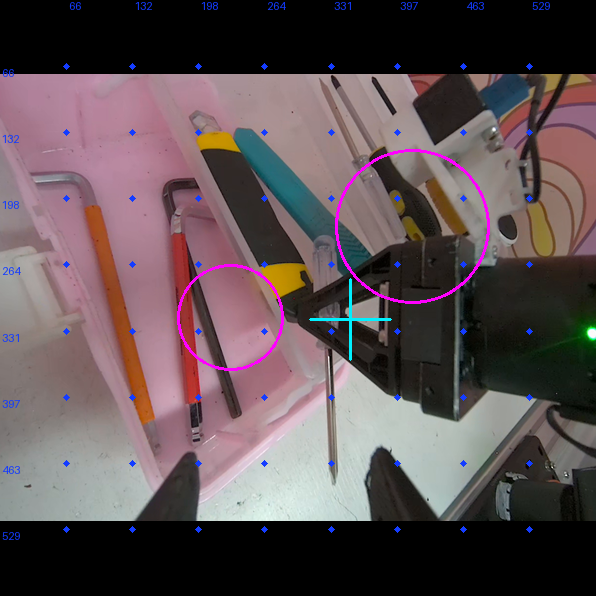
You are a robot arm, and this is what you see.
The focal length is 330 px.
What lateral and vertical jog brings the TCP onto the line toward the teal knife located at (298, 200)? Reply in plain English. In the wrist camera view, aligning the jaws with the teal knife located at (298, 200) takes a move of 15 millimetres right and 29 millimetres up.
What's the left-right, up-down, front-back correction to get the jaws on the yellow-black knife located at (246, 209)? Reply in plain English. Along the gripper's own axes, the yellow-black knife located at (246, 209) is offset from the fingertips by 22 millimetres left, 30 millimetres up and 161 millimetres forward.
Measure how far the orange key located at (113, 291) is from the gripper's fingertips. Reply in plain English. The straight-line distance between the gripper tips and the orange key located at (113, 291) is 202 millimetres.
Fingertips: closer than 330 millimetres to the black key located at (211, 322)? Yes.
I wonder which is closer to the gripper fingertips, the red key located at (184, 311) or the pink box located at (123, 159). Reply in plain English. Out of the red key located at (184, 311) and the pink box located at (123, 159), the TCP is closer to the red key.
